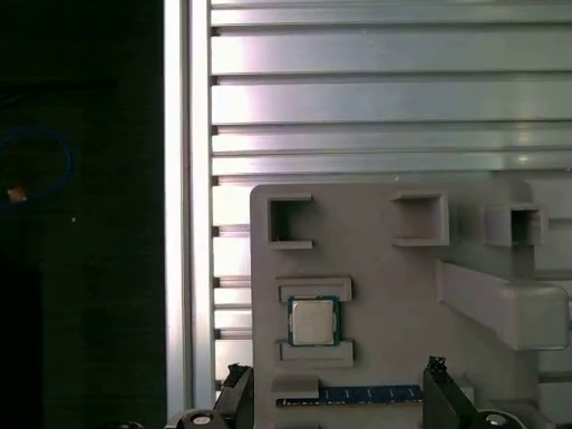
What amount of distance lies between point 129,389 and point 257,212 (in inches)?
42.30

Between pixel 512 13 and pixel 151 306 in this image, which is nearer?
pixel 512 13

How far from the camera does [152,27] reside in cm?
123.5

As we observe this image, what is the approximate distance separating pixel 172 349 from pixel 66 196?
3.419 ft

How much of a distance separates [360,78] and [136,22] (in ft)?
3.600

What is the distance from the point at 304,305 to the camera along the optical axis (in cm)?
32.4

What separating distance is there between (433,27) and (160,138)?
100.6cm

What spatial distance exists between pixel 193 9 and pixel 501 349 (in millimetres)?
360

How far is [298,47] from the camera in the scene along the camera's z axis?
1.141 feet

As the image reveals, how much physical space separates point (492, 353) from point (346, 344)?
0.114 m

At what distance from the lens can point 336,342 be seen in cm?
32.5

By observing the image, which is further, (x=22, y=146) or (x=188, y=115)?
(x=22, y=146)

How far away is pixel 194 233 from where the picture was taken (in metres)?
0.352

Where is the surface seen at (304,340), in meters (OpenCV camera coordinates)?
(0.014, 0.092, 0.324)

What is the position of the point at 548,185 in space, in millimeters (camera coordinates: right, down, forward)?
(207, -23, 334)

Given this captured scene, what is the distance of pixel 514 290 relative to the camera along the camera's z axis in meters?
0.196

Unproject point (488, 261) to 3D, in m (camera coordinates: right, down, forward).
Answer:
(0.156, 0.036, 0.330)

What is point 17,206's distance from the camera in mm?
1248

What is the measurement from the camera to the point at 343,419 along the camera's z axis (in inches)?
13.17

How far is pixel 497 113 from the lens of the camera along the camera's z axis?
1.106ft

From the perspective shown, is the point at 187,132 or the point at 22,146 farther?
the point at 22,146
